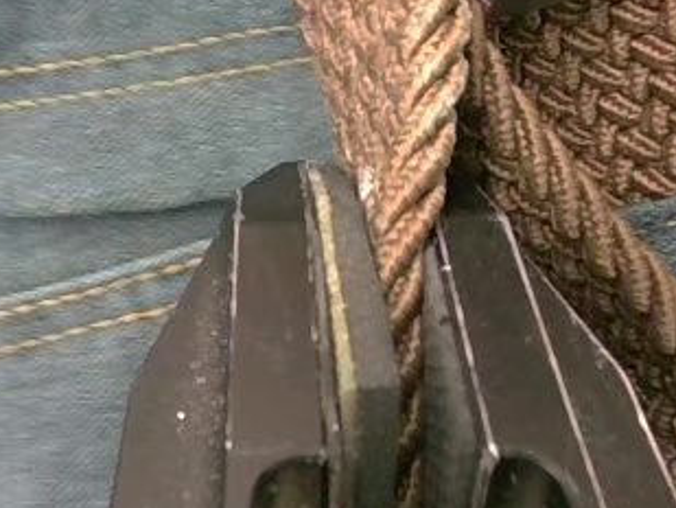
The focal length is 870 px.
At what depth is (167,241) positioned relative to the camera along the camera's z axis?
13.1cm

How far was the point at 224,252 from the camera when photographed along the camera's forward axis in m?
0.071

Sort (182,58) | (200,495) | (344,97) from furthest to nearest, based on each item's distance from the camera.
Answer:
(182,58), (344,97), (200,495)

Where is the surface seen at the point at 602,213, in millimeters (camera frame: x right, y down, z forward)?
(25, -4, 83)

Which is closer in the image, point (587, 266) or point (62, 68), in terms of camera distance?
point (587, 266)

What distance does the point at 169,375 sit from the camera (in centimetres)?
6.5

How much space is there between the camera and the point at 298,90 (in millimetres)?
127

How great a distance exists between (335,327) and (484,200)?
0.019 metres

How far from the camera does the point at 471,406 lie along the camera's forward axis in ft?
0.202

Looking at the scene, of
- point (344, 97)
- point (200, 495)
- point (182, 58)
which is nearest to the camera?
point (200, 495)

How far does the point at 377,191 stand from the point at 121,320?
0.070 meters

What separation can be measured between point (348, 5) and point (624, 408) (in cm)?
4.3

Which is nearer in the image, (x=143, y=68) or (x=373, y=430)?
(x=373, y=430)

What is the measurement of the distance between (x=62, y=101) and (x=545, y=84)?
0.244 ft

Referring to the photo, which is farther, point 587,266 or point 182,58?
point 182,58

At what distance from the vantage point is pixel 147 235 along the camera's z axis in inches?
5.20

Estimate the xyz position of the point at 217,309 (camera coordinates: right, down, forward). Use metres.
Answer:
(-0.009, 0.004, 0.068)

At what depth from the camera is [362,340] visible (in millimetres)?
65

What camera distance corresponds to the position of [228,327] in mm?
65

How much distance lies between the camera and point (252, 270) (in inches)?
2.66

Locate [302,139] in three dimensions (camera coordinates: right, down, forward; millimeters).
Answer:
(-5, -17, 126)

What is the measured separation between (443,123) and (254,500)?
0.107 ft
